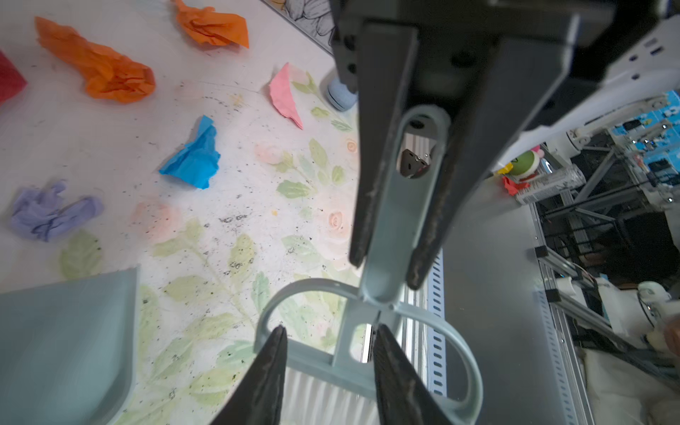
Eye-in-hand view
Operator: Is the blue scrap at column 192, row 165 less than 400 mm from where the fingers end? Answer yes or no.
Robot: yes
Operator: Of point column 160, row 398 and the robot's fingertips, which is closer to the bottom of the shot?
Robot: point column 160, row 398
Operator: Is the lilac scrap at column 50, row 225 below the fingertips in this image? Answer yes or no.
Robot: no
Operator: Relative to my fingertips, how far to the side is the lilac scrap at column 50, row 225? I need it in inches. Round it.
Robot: left by 9 in
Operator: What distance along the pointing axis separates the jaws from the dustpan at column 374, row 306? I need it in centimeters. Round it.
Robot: 1 cm
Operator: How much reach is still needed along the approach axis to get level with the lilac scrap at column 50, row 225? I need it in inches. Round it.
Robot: 4 in
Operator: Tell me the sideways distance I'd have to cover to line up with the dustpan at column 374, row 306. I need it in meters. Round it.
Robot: right by 0.02 m
